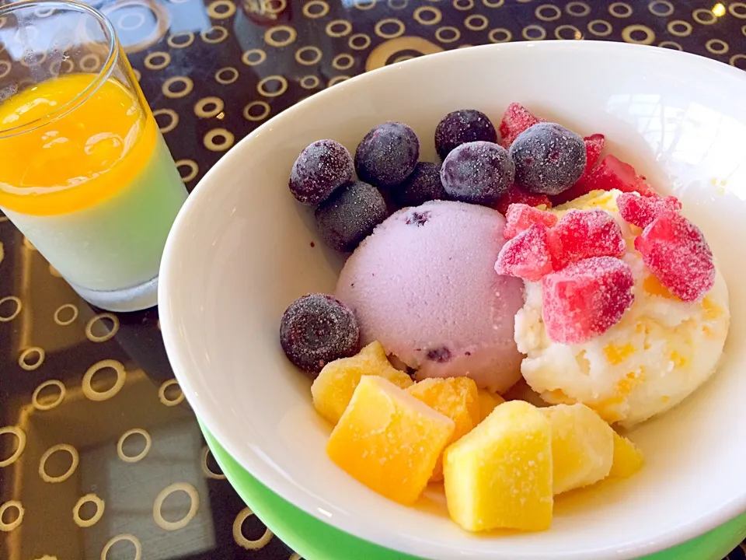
Q1. What depth does the camera see the frozen mango cube near (388, 439) at? Measure in m. Leave out the unit.
A1. 0.198

Q2. What depth does the camera see the mango chunk near (502, 472) at? Measure in m. Leave out the unit.
A2. 0.188

Q3. What depth does the camera see the surface at (458, 336) at? Measure in m. Leave out the unit.
A3. 0.233

Q4. What depth does the camera see the ice cream scoop near (627, 347) at? Measure in m. Leave out the unit.
A4. 0.217

Q5. What depth does the camera see the frozen blueberry near (318, 332) at? Measure in m. Leave out the unit.
A5. 0.224

Q6. What depth does the camera see the purple ice cream scoop near (438, 292) at? Measure in m. Leave out the unit.
A6. 0.236

Q7. Which of the surface at (196, 377) and the surface at (639, 122) is the camera farther from?
A7. surface at (639, 122)

Q8. Length of the straight line joining the purple ice cream scoop near (438, 292) and the frozen mango cube near (388, 439)? Measure in m. Leave out the unit.
A8. 0.050

